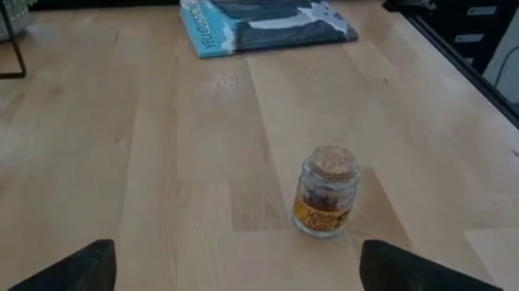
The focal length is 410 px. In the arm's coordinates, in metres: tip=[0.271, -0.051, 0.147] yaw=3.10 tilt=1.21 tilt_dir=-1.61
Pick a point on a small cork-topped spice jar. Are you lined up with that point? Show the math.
Small cork-topped spice jar: pixel (328, 179)
Where the gripper would land if lowered straight down: below the picture
Offset right in the picture ≈ 0.072 m
Offset up in the picture ≈ 0.139 m
Picture right, in the arm's axes = (cos(yaw), sin(yaw)) = (cos(3.10), sin(3.10)) = (-0.999, 0.042)
Picture up, in the arm's axes = (-sin(yaw), cos(yaw)) = (-0.042, -0.999)
Move = offset right × picture right + offset up × picture up = 0.072 × (-0.999, 0.042) + 0.139 × (-0.042, -0.999) = (-0.078, -0.136) m
Target = tip + move = (0.271, -0.051) + (-0.078, -0.136) = (0.193, -0.187) m
Distance to move = √((-0.078)² + (-0.136)²) = 0.157 m
Lined up (within 0.02 m)? 0.157 ≥ 0.02, so no
